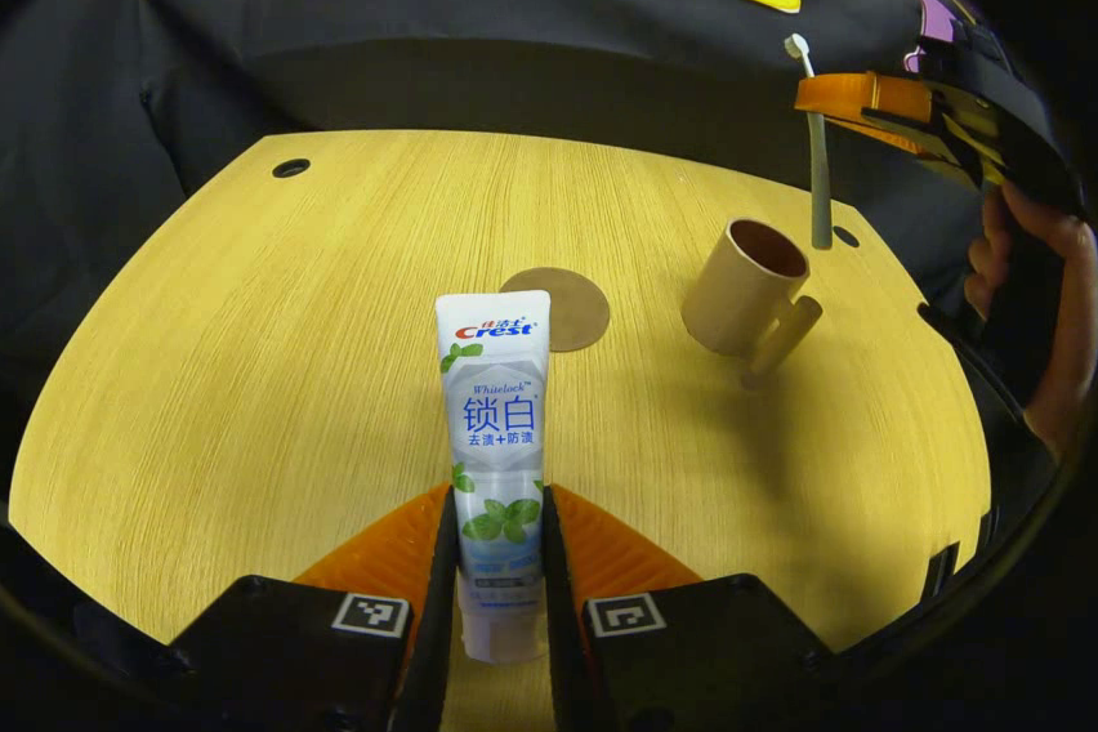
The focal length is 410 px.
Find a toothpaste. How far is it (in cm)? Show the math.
Position in the image: (496, 423)
Edges: (451, 477), (543, 477)
Apparent span = 543 - 451 = 92 px
Physical span ~ 2.9 cm
Distance = focal length * physical span / apparent span = 410 * 2.9 / 92 = 12.9 cm
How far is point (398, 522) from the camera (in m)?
0.12
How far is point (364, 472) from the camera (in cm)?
23.6
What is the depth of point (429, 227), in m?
0.40
